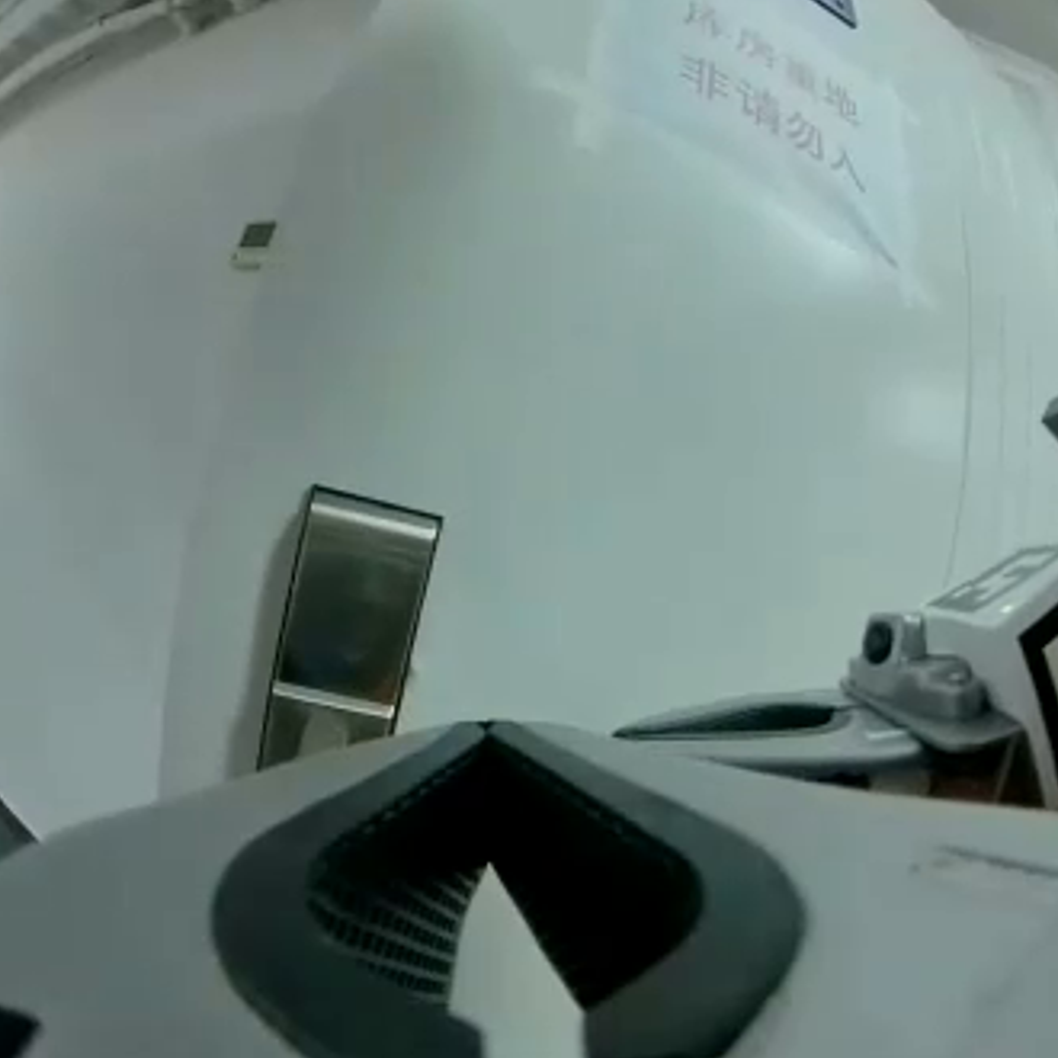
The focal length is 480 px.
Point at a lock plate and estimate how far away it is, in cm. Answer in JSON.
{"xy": [344, 629], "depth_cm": 20.5}
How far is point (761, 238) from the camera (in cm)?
24.3
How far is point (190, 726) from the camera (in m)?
0.201
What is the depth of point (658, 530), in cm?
23.7
